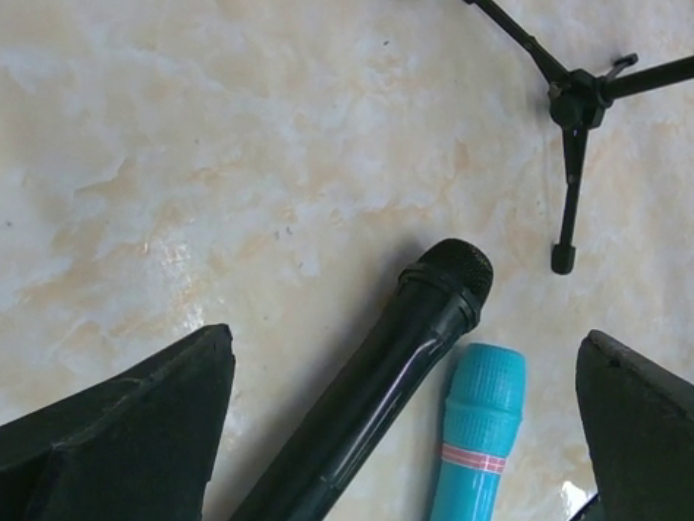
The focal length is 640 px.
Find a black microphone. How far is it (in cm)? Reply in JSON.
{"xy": [428, 316], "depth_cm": 32.8}
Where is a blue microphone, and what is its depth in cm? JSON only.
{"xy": [485, 400], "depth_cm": 35.6}
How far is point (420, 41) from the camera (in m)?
0.385
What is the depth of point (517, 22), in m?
0.449
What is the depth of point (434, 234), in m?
0.386
